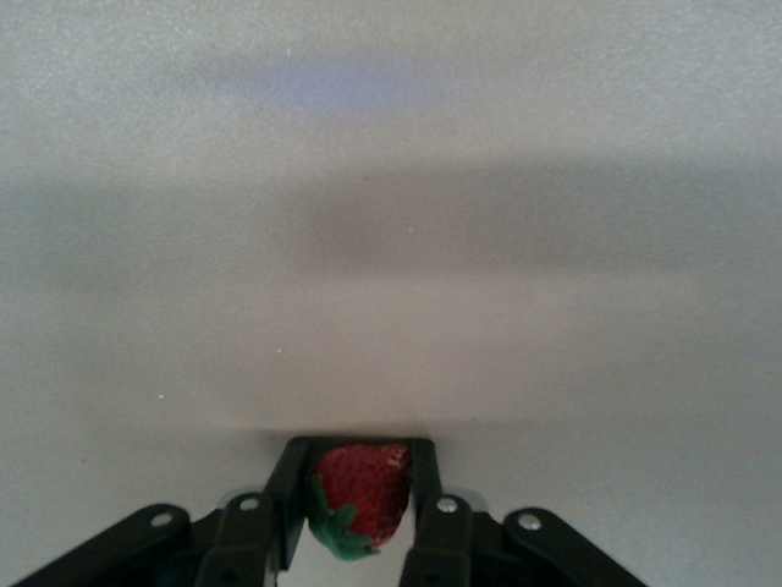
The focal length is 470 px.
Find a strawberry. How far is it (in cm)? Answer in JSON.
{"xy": [359, 483], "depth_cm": 13.9}
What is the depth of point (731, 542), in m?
0.16
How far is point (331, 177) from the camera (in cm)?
12.8
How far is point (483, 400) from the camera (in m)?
0.15
